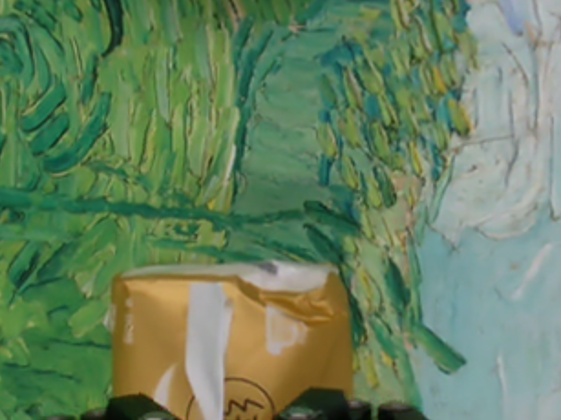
Along the viewing direction, how far away is the point at (426, 318)? Round it. -> 36 centimeters.
what depth is the point at (170, 22) at
Round it. -> 37 centimeters.
Measure the point at (170, 22) to the point at (558, 380), straight line. Round it. -> 23 centimeters.
What's the distance between the point at (267, 13) and the point at (486, 105)? Round it. -> 10 centimeters.
How far off is the point at (486, 105) from whoever took this picture? Round it. -> 36 centimeters.
I want to know how far the point at (178, 181) is from the camera. Round it. -> 37 centimeters.
